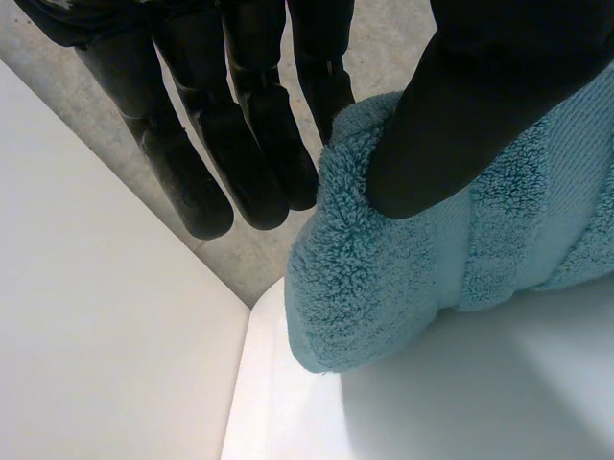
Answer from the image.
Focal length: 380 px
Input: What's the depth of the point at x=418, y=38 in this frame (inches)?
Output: 22.7 in
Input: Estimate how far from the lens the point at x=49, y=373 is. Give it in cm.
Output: 29.1 cm
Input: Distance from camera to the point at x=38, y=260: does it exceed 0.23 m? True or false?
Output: true
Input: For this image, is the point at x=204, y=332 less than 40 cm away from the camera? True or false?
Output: false
